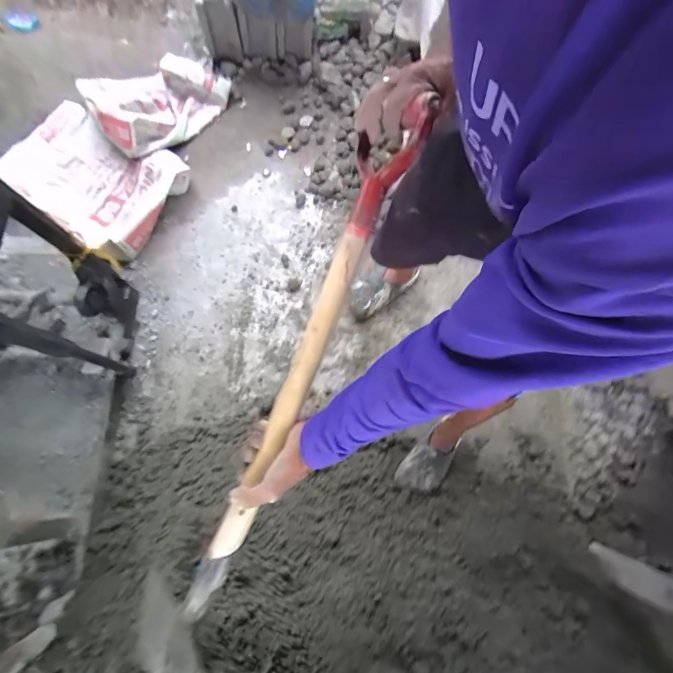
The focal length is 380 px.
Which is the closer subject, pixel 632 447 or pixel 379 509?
pixel 379 509

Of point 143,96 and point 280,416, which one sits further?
point 143,96

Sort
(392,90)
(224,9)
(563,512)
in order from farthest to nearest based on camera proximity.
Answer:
(224,9) > (563,512) > (392,90)

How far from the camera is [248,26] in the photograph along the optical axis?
137.4cm

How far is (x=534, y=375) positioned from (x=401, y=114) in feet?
1.224

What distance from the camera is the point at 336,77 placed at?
1.500 meters

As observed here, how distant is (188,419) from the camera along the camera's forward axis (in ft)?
3.886

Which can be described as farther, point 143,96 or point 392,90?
point 143,96

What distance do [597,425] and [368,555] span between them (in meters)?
0.797

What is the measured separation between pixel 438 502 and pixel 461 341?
0.925m

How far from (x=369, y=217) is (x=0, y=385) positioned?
1.378 meters

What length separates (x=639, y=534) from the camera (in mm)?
1090

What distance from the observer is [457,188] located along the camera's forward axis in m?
0.577

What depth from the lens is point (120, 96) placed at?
1332 millimetres

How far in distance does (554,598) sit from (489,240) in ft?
3.045

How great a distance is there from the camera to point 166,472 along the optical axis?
1.106m

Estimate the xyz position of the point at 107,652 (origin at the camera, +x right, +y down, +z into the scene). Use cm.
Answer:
(-52.9, 73.0, 88.8)

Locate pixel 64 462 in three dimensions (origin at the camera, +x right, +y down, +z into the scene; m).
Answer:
(-0.814, 0.379, 1.153)

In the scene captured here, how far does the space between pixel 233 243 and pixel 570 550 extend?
1.370 metres

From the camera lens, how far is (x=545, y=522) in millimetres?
1061

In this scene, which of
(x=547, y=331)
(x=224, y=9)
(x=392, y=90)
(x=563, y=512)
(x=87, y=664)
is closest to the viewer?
(x=547, y=331)

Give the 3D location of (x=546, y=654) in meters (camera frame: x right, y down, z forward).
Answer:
(0.502, 0.758, 0.919)

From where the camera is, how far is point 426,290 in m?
1.292
